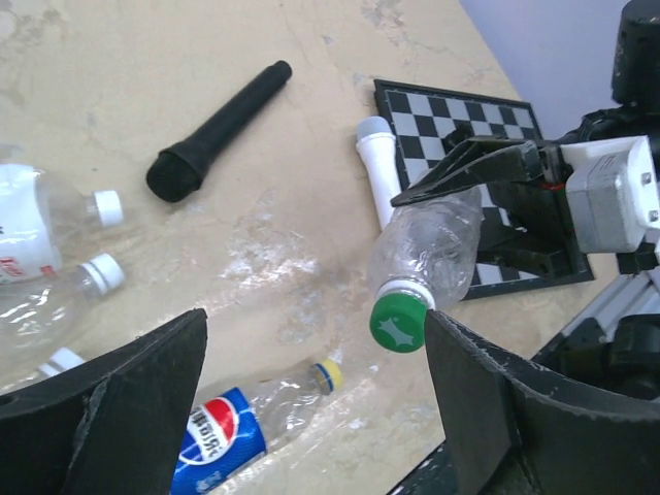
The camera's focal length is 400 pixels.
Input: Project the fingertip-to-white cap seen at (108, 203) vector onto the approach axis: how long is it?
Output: Looks like 16.9 cm.
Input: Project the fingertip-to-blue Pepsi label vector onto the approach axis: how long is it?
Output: Looks like 1.6 cm.
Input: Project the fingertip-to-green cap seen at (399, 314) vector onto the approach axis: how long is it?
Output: Looks like 2.4 cm.
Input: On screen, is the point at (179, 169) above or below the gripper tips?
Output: The point at (179, 169) appears above the gripper tips in the image.
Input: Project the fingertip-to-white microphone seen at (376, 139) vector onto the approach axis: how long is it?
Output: Looks like 34.2 cm.
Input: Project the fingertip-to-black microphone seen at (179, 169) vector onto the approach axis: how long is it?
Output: Looks like 22.5 cm.
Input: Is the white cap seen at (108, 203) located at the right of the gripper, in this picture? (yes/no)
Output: No
